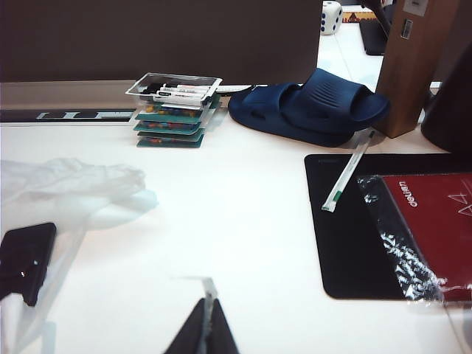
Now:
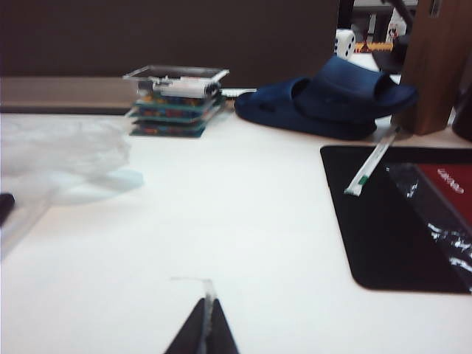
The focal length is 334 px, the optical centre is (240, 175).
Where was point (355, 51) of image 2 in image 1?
[343, 21]
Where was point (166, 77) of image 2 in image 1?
[164, 85]
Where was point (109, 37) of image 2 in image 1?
[105, 42]
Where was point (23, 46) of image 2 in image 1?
[23, 52]
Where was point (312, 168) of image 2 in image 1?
[297, 180]
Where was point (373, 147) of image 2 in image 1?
[349, 155]
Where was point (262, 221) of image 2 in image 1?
[257, 239]
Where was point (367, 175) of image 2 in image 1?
[341, 191]
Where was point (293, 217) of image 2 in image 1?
[280, 234]
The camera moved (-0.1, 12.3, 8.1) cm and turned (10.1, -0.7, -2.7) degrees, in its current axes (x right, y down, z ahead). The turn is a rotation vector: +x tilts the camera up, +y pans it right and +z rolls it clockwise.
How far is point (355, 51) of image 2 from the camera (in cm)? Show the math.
Same point in image 1: (343, 21)
Lens distortion: small
Without the rotation = (343, 21) rotated by (-10.1, 0.7, 2.7) degrees = (347, 92)
Disparity in y = 92 - 51 = 41 px
Pixels from centre = 92 - 175 = -83 px
Depth = (focal length × move down - pixels from centre × move ahead) / disparity = (334 × 12.3 - (-83) × 8.1) / 41 = (4108.2 - (-672.3)) / 41 = 4780.5 / 41 = 116.6 cm
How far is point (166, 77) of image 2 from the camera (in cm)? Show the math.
Same point in image 1: (164, 85)
Lens distortion: small
Without the rotation = (164, 85) rotated by (-10.1, 0.7, 2.7) degrees = (173, 143)
Disparity in y = 143 - 77 = 66 px
Pixels from centre = 143 - 175 = -32 px
Depth = (focal length × move down - pixels from centre × move ahead) / disparity = (334 × 12.3 - (-32) × 8.1) / 66 = (4108.2 - (-259.2)) / 66 = 4367.4 / 66 = 66.2 cm
